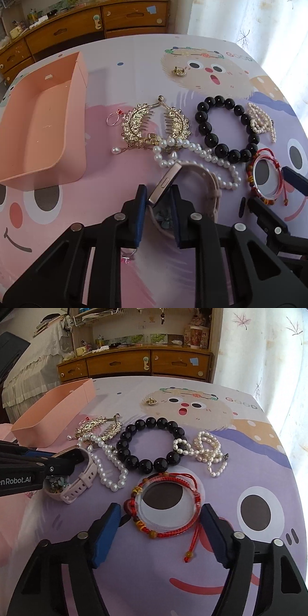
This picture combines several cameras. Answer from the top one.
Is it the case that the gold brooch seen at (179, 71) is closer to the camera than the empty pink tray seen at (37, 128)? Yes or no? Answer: No.
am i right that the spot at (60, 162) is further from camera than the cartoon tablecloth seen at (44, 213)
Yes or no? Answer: No.
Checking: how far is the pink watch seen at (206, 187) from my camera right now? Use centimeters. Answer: About 13.6 centimeters.
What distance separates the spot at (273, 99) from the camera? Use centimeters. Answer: About 19.9 centimeters.
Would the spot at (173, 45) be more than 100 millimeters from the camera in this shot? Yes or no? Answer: Yes.
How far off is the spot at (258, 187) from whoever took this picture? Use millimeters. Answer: About 135 millimeters.
